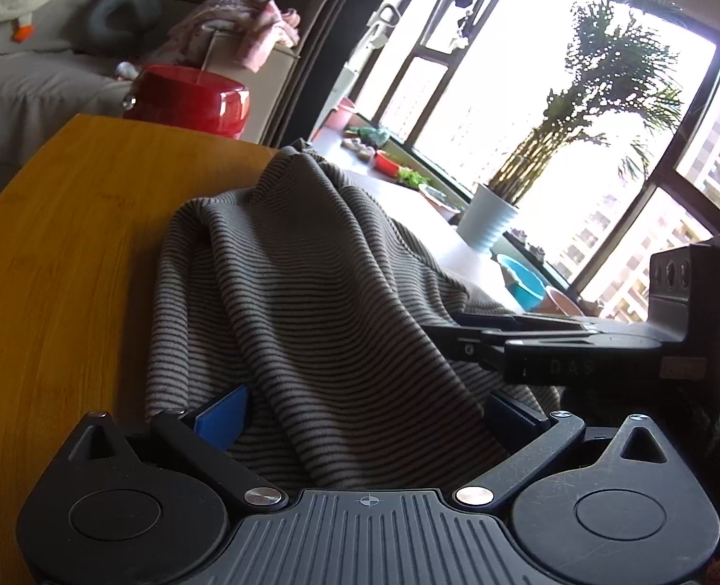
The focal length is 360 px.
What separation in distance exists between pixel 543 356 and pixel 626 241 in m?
2.08

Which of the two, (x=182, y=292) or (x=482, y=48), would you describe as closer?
(x=182, y=292)

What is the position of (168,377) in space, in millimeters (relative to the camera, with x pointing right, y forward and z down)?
(-76, 125, 33)

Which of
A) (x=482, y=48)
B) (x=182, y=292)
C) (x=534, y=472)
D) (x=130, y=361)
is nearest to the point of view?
(x=534, y=472)

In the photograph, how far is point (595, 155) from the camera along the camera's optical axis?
1700 mm

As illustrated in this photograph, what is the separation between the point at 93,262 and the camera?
0.17m

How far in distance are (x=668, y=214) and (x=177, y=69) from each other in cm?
222.2

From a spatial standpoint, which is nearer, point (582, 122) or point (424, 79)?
point (582, 122)

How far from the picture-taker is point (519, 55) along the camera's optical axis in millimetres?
2136

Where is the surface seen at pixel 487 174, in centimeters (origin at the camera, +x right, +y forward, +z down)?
(95.2, 248.6, -89.5)

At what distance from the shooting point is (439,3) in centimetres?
260.6

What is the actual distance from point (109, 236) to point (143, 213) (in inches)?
1.56

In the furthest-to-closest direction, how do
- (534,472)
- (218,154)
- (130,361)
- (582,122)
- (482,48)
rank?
(482,48) → (582,122) → (218,154) → (130,361) → (534,472)

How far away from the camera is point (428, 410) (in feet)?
0.44

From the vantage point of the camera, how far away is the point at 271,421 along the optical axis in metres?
0.13

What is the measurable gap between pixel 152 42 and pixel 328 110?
1.02m

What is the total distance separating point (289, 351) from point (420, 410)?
0.196 ft

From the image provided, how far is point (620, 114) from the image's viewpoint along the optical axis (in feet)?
4.75

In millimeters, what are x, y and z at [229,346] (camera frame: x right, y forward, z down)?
(-58, 150, 23)

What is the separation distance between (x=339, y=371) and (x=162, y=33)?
1477 mm

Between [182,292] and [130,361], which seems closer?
[130,361]

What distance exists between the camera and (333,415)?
5.22 inches

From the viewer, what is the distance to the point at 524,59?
2102 millimetres
